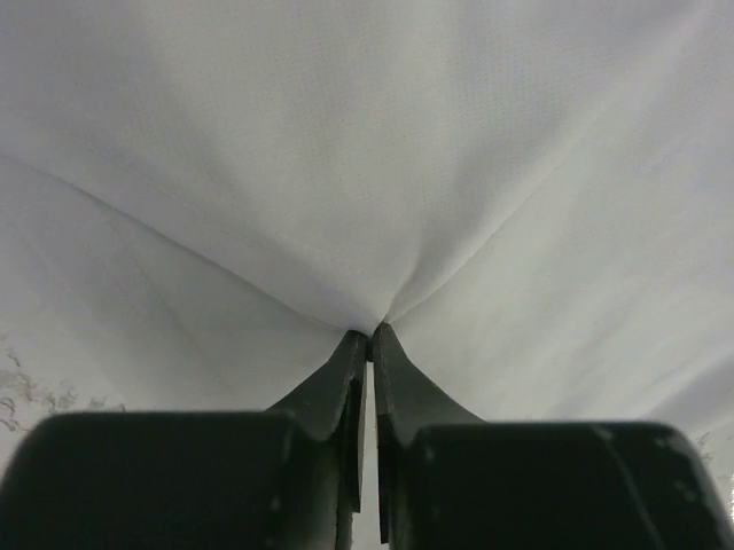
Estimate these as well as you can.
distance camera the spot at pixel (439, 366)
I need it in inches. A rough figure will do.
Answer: 7
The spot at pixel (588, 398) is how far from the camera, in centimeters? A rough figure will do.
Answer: 20
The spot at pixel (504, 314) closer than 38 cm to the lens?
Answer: yes
